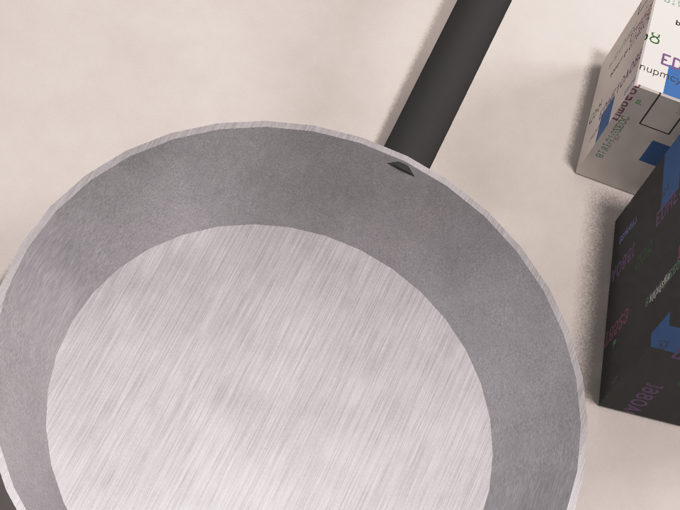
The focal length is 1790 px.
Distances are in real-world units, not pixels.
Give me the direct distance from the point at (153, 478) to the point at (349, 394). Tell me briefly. Roughly 0.092 m in a straight line.
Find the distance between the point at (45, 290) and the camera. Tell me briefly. About 0.713 m.
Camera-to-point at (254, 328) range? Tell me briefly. Somewhere near 0.752 m.
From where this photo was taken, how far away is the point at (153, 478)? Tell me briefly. 0.709 m.
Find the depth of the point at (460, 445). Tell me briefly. About 0.748 m from the camera.
